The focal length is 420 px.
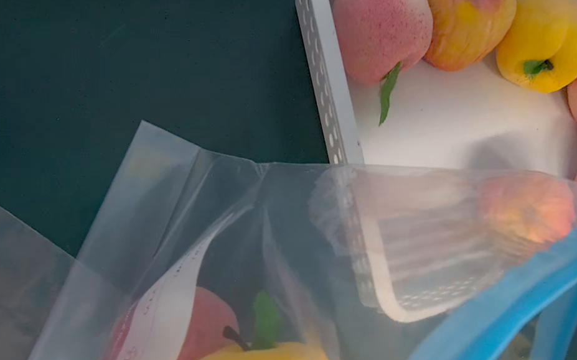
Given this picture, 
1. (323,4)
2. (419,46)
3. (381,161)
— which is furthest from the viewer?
(381,161)

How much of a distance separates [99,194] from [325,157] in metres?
0.153

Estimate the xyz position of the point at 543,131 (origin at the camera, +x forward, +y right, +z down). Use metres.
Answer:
(0.356, 0.235, -0.042)

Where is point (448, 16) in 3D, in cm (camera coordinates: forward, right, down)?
(30.9, 12.0, -11.1)

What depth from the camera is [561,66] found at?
321 millimetres

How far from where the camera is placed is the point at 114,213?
11.68 inches

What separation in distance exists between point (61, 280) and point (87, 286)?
0.58 inches

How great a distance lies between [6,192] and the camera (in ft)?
0.960

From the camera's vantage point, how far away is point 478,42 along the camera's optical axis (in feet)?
1.027

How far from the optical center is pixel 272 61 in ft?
1.101

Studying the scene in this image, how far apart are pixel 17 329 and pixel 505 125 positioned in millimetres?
384

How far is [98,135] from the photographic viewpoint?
1.008 feet

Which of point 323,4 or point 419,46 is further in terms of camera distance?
point 419,46

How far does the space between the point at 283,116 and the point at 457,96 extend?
15.1 cm

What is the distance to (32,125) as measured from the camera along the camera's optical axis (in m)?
0.304

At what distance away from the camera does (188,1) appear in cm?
33.7

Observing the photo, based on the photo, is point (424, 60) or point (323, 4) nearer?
point (323, 4)

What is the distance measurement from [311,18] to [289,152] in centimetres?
8.6

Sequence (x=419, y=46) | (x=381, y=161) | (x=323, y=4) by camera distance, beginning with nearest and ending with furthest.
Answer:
(x=323, y=4), (x=419, y=46), (x=381, y=161)

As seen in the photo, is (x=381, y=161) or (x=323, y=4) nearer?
(x=323, y=4)

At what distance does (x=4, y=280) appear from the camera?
0.921 ft

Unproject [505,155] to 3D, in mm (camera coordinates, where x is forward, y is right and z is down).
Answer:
(345, 191, -20)

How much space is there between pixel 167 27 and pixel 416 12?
17.4 centimetres
